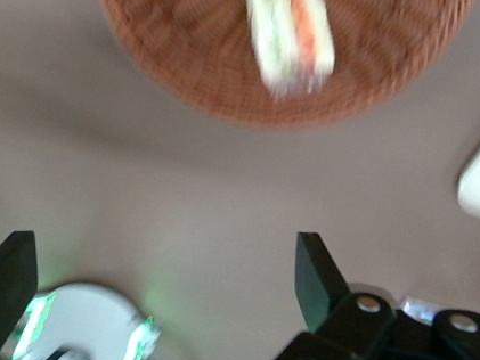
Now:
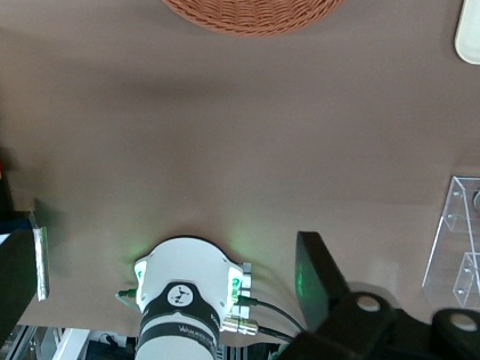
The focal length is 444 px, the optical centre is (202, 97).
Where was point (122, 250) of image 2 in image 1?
hidden
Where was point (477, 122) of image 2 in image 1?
[450, 255]
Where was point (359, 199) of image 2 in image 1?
hidden
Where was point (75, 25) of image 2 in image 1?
[8, 31]
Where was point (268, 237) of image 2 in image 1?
[188, 305]
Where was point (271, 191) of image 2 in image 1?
[204, 265]
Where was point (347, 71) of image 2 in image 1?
[328, 170]
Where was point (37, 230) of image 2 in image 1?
out of view
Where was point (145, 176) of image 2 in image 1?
[62, 215]
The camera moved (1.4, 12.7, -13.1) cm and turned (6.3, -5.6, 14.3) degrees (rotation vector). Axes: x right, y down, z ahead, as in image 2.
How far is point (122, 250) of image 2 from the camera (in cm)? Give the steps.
Same point in image 1: hidden, so can't triangulate
Depth by eye ≈ 77.6 cm
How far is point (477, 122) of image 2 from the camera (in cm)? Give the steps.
Same point in image 1: (450, 255)
Lens distortion: small
Corrected for the turn = (450, 255) rotated by (-6.3, 5.6, -14.3) degrees = (564, 244)
Disparity in y = 244 - 122 = 122 px
Pixels from centre = 244 - 97 = 147 px
Depth = (focal length * move down - pixels from centre * move ahead) / disparity = (444 * 12.7 - 147 * (-13.1)) / 122 = (5638.8 - (-1925.7)) / 122 = 7564.5 / 122 = 62.0 cm
